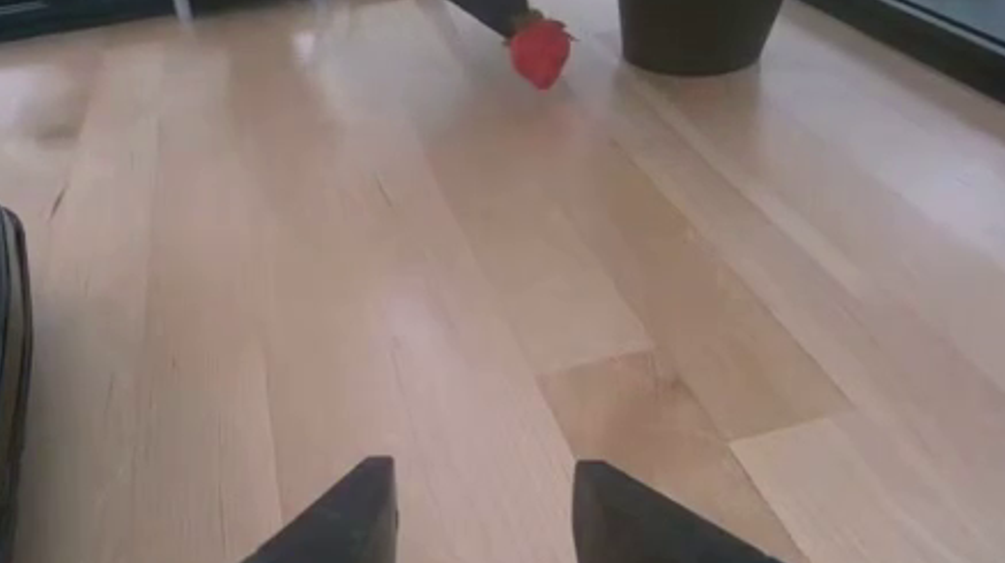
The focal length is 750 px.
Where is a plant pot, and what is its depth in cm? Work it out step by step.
Location: (695, 12)
Edges: (622, 21), (771, 21)
Size in pixels = 771 - 622 = 149 px
True size: about 8.1 cm
Depth = focal length * true size / size in pixels = 750 * 8.1 / 149 = 40.8 cm
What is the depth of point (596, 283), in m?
0.296
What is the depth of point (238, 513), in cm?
23.1
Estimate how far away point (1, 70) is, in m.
0.535
